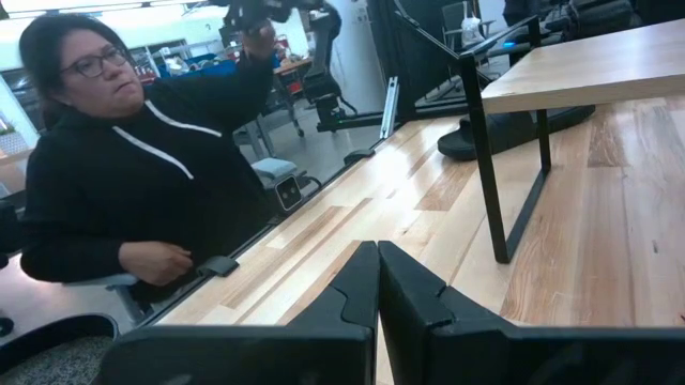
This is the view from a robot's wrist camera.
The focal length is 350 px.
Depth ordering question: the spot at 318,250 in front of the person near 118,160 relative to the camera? Yes.
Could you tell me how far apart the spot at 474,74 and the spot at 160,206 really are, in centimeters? Going straight from the spot at 474,74 to the spot at 160,206 covers 47.0 cm.
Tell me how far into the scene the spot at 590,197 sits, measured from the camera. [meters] Looking through the camera, the spot at 590,197 is about 0.357 m away.
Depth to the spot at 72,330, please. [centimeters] The spot at 72,330 appears at a camera distance of 22.2 cm.
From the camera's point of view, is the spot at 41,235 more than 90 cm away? No.
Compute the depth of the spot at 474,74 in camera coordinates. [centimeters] From where the picture was taken, the spot at 474,74 is about 23.6 cm away.
